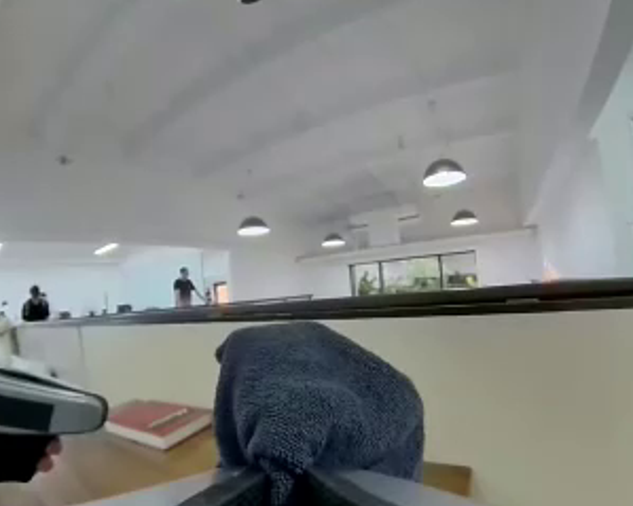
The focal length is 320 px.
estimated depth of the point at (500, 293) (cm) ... 47
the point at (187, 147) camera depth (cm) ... 432
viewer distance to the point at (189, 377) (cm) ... 75
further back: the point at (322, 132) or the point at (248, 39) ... point at (322, 132)
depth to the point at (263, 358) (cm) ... 11
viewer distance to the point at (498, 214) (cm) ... 528
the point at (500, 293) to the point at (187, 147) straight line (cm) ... 467
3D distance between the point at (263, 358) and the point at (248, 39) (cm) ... 359
